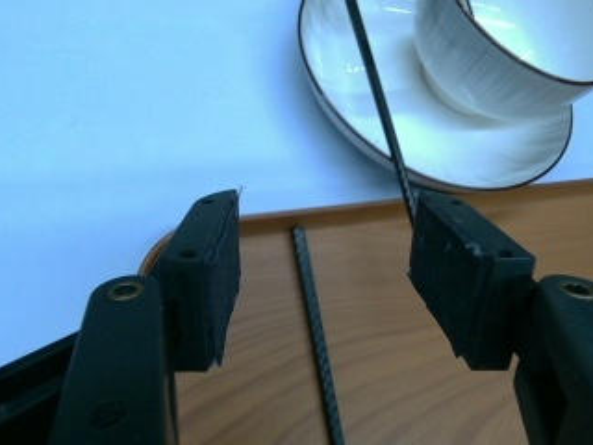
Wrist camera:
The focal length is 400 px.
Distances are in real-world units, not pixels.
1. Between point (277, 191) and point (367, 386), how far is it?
Somewhere around 0.104 m.
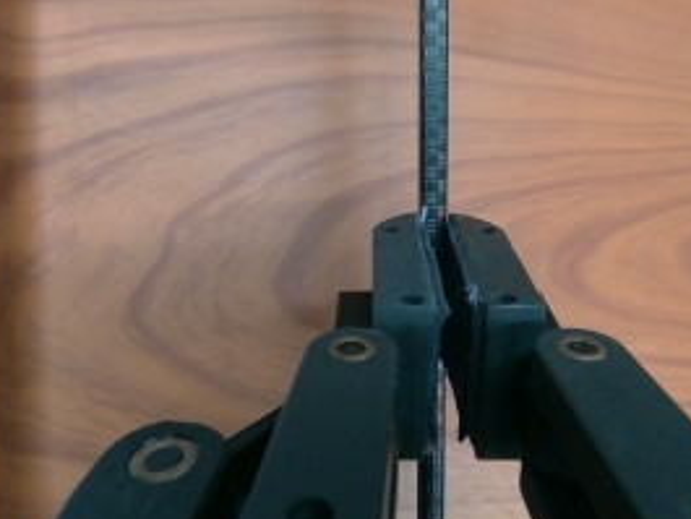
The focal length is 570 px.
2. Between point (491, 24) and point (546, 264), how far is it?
Somewhere around 0.066 m.
